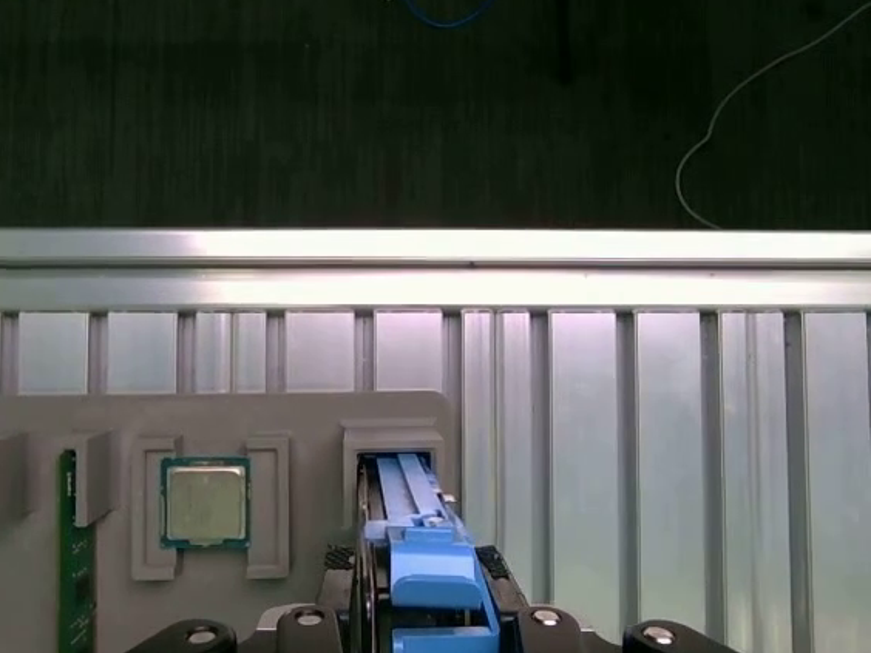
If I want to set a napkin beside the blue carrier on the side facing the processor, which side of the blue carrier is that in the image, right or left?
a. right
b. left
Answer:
b
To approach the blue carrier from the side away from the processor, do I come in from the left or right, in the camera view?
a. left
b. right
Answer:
b
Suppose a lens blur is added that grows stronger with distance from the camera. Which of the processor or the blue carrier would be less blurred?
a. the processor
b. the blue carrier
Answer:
b
